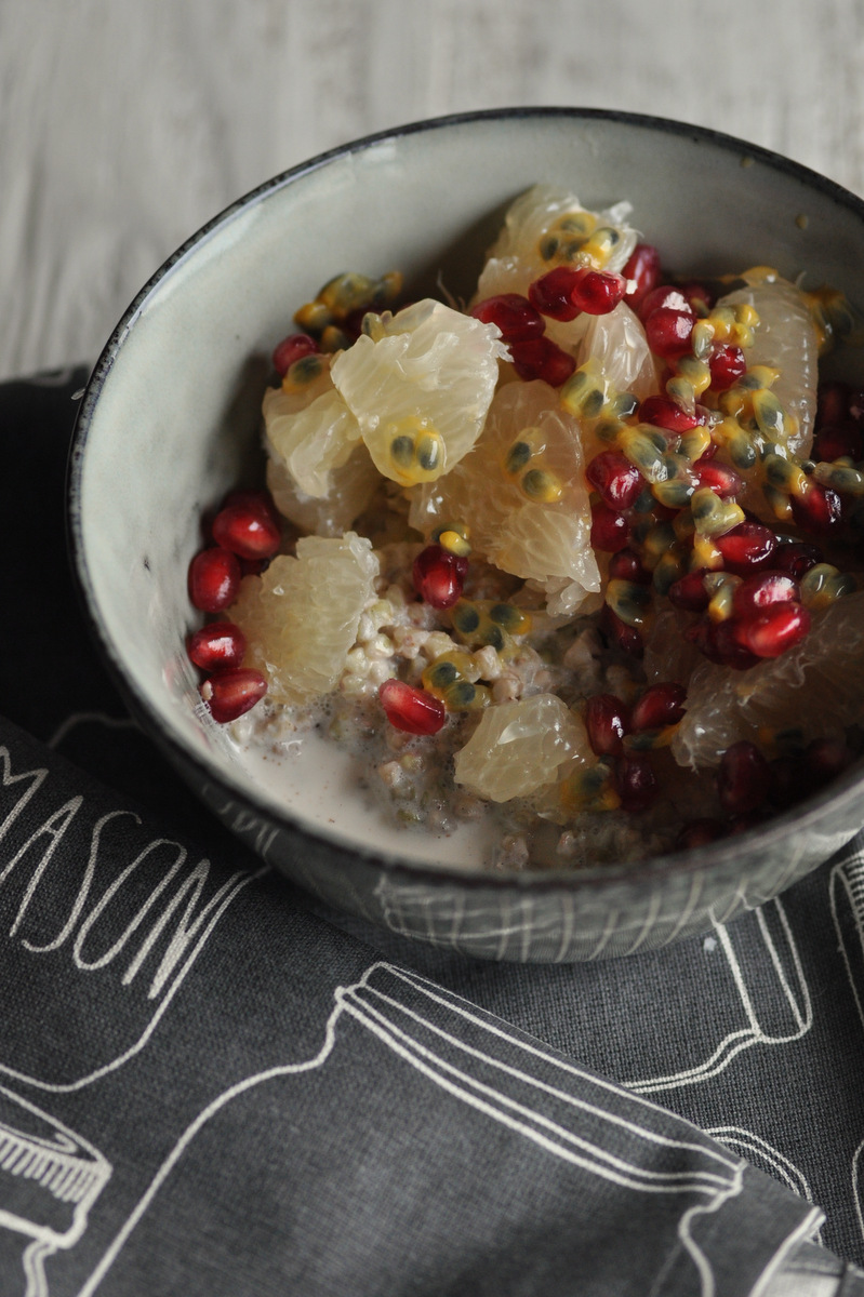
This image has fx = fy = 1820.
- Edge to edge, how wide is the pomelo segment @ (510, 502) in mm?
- It measures about 29 millimetres.
